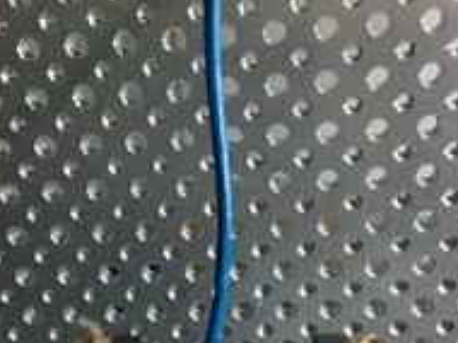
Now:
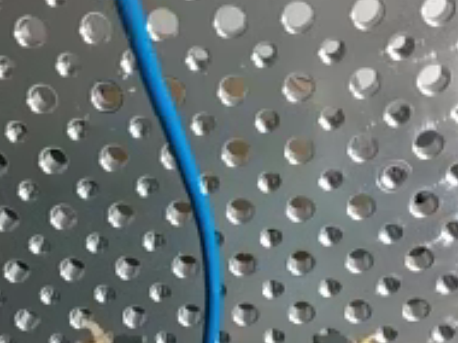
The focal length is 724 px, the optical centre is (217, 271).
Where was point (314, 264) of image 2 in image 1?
out of view
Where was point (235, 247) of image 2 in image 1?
out of view
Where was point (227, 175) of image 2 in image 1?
out of view
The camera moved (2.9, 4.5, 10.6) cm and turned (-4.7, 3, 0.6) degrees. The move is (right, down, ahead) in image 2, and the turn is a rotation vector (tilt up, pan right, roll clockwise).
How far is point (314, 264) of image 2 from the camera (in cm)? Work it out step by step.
In image 1: out of view, so can't triangulate
Depth: about 25.1 cm
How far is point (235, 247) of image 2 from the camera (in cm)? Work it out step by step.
In image 1: out of view, so can't triangulate
Depth: about 24.9 cm
